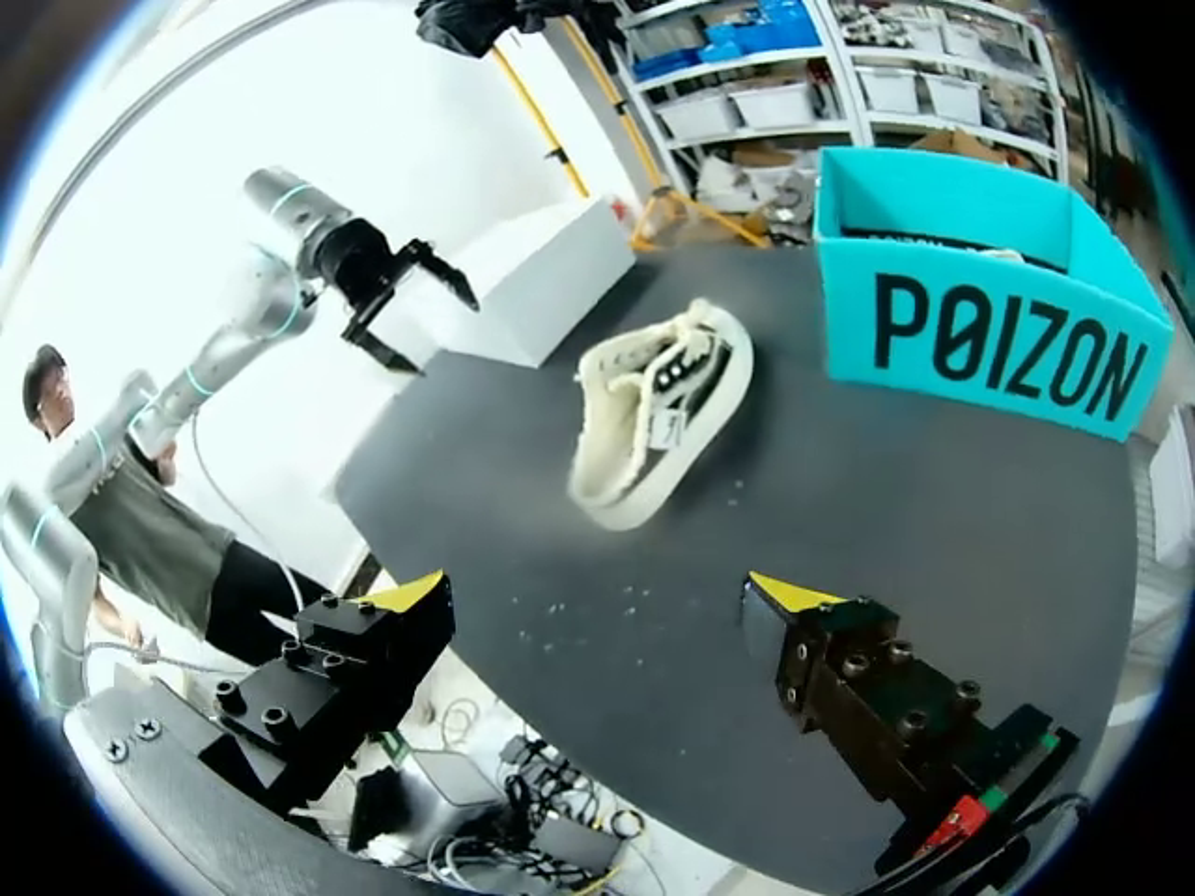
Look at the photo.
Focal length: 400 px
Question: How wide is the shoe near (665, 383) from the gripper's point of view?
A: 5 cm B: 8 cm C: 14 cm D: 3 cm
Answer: C: 14 cm

